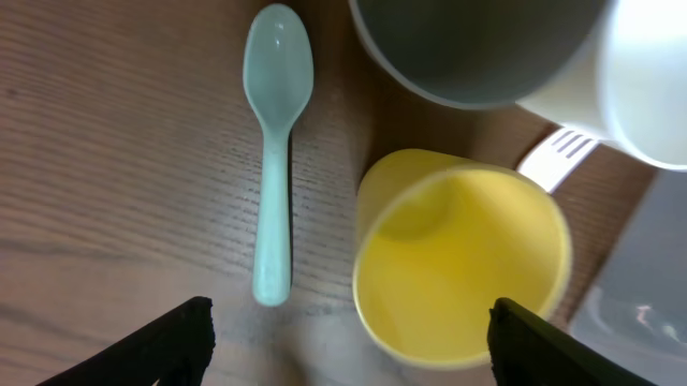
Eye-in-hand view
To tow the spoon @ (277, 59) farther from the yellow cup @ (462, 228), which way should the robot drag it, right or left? Left.
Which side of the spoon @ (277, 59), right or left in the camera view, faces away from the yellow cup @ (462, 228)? Left.
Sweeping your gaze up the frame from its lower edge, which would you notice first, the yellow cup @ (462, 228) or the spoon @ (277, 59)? The yellow cup.
